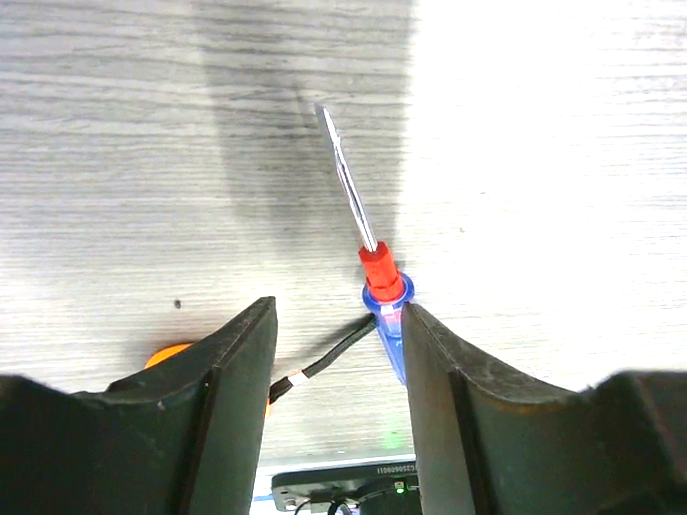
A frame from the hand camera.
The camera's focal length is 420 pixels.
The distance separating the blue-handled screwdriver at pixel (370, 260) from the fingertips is 22mm.
